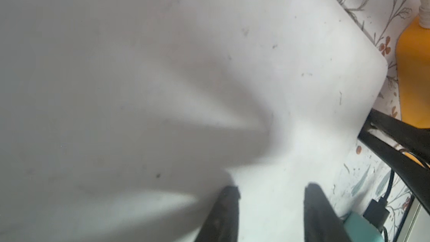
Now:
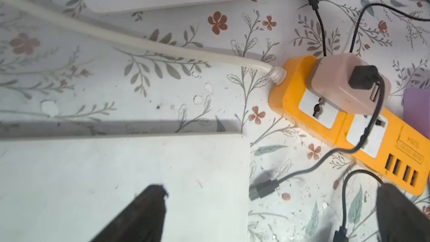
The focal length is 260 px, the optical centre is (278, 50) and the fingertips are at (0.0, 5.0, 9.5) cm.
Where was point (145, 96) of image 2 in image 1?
out of view
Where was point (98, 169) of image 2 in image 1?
out of view
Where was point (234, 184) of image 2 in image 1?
[355, 119]
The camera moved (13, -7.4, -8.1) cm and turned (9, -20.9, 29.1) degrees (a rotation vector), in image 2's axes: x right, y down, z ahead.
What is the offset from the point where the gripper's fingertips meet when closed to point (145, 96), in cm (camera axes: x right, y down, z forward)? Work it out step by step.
Same point in image 1: out of view, so can't triangulate
Estimated depth ≈ 18.3 cm
Right of the camera ≈ -9.4 cm
Down from the camera ≈ 3.0 cm
From the fingertips = (right, down, depth) − fingertips = (-9.4, 3.0, 18.3) − (0.0, 5.0, 9.5) = (-9.4, -2.0, 8.8) cm
If I closed now, would that point be between the fingertips? no
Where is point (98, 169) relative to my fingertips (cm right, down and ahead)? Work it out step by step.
Same point in image 1: out of view, so can't triangulate
Estimated depth ≈ 16.1 cm
Right of the camera ≈ -11.2 cm
Down from the camera ≈ 6.9 cm
From the fingertips = (right, down, depth) − fingertips = (-11.2, 6.9, 16.1) − (0.0, 5.0, 9.5) = (-11.2, 1.9, 6.6) cm
If I closed now, would that point be between the fingertips? no
